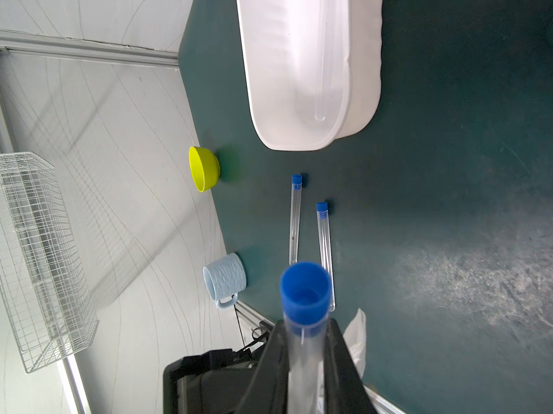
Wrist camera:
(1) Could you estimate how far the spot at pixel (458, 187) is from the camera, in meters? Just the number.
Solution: 0.177
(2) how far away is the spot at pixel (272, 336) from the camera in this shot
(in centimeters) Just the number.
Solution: 8.8
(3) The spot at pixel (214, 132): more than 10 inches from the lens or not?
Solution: yes
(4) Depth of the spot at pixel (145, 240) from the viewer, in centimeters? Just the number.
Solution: 68.3
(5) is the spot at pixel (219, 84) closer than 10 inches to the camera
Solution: no
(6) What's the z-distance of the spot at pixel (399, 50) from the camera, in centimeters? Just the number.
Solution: 19.4
